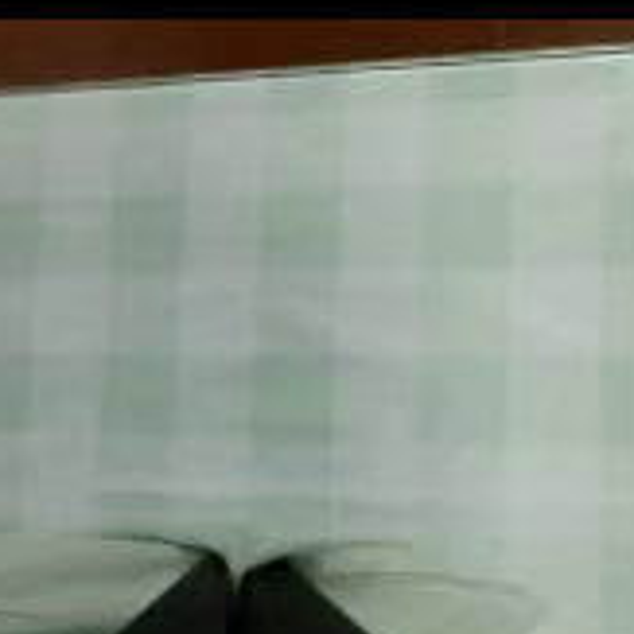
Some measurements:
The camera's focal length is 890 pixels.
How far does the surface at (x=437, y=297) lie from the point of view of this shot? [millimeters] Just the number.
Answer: 429
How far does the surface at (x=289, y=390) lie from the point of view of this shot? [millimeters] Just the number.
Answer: 430
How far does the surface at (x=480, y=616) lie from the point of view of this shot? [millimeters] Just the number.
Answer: 397
